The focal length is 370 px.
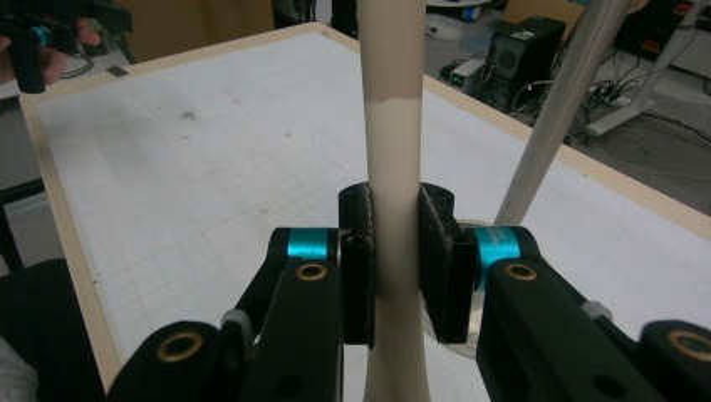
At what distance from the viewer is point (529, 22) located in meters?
1.701

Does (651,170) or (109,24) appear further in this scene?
(651,170)

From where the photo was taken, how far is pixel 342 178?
0.432 meters

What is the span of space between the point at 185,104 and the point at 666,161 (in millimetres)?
1838

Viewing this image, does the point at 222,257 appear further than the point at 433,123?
No

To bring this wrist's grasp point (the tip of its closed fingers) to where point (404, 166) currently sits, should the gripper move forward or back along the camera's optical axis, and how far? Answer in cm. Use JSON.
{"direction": "back", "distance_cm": 2.2}

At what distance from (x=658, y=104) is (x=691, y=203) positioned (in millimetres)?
782

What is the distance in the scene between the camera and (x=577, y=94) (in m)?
0.194

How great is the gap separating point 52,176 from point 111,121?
119 millimetres

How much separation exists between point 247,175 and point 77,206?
18.0 cm

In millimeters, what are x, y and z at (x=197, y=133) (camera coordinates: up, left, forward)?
(91, 214, 492)

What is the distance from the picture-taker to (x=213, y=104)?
21.58 inches

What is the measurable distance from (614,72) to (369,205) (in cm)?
257.1

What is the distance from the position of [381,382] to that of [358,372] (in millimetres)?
167

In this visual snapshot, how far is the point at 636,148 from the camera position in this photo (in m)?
1.584

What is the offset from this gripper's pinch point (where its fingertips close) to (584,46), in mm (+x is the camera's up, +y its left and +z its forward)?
(83, -105, 67)

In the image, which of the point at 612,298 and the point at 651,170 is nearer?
the point at 612,298

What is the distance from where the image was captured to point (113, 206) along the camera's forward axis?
1.282 feet

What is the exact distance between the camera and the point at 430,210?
0.293 feet

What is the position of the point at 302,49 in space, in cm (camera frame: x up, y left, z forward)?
(29.2, 10.1, 70.2)

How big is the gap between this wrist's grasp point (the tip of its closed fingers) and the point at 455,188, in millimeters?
329

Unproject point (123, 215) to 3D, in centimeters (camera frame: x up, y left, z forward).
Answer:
(-1.6, 24.5, 38.3)

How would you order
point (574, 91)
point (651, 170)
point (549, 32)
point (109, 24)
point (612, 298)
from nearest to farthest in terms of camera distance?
point (574, 91) < point (612, 298) < point (109, 24) < point (651, 170) < point (549, 32)

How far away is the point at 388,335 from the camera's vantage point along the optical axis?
0.113 metres

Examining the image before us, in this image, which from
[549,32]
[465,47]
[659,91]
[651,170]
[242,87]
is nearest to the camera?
[242,87]

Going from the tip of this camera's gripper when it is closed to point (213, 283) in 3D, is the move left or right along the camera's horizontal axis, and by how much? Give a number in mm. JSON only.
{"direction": "left", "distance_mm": 135}

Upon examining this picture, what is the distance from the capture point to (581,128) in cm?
168.6
